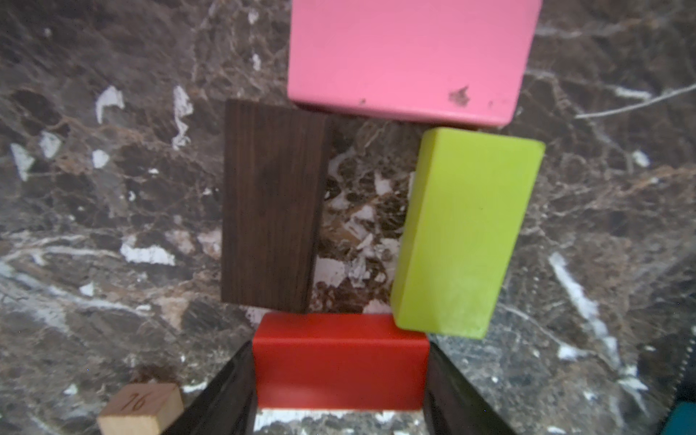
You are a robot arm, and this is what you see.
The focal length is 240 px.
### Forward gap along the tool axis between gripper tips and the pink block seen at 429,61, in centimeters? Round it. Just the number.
1

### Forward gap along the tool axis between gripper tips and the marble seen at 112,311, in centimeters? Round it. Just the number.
1

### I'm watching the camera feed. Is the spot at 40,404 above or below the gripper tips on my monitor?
below

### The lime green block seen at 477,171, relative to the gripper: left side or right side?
right

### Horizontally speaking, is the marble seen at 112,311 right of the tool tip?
no

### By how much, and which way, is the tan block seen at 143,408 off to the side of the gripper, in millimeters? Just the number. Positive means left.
79

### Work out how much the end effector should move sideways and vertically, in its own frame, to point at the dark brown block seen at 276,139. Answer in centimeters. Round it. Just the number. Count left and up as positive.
[2, 8]

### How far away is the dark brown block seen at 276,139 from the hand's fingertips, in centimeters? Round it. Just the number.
8

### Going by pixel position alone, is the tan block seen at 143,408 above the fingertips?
no

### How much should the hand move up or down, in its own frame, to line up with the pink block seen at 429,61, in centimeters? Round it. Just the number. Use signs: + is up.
9

